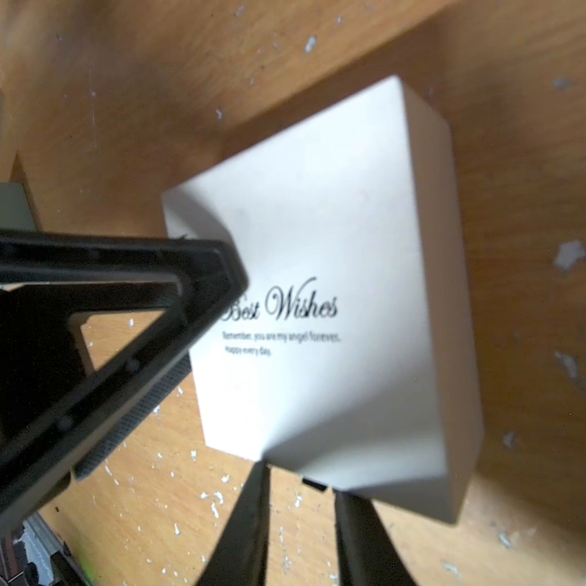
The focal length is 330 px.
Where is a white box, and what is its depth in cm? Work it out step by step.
Location: (339, 385)
Endpoints: (300, 122), (346, 489)
Apparent size = √((346 − 300)² + (489 − 122)²) = 370 px
Actual size ≈ 7.8 cm
Distance = focal length × actual size / apparent size = 330 × 7.8 / 370 = 7.0 cm
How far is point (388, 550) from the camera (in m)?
0.065
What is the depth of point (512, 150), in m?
0.076
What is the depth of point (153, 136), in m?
0.160
